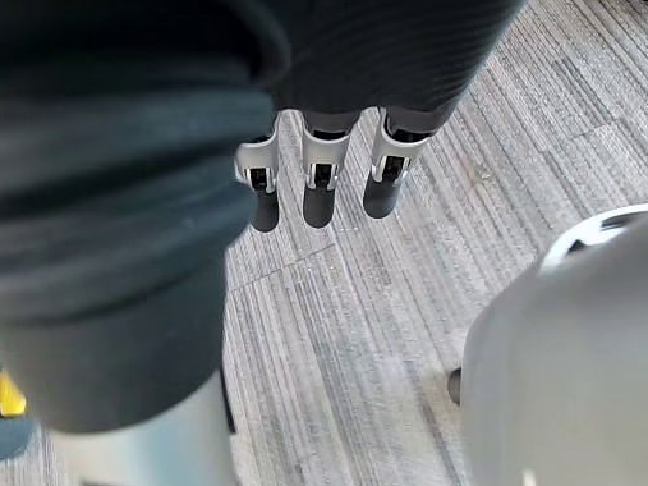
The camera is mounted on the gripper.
Prompt: Give me the difference in range between the surface at (418, 280) and the surface at (249, 216), the first being farther. Give it in cm. Format: JSON
Response: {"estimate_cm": 50.1}

Prompt: From this vantage point, how far off is the surface at (35, 322) (cm)? Format: JSON
Response: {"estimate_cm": 4.7}

Prompt: distance the surface at (276, 470) and the surface at (35, 322)
Give it in cm. Format: JSON
Response: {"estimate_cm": 63.0}

Prompt: Which is the more distant of the surface at (215, 351) and the surface at (30, 275)? Format: JSON
Response: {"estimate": "surface at (215, 351)"}

Prompt: Camera distance of the surface at (470, 21) (cm)? Format: JSON
Response: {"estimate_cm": 7.1}

Prompt: From this vantage point, how far off is the surface at (276, 470) (cm)? Format: JSON
Response: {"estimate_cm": 58.1}

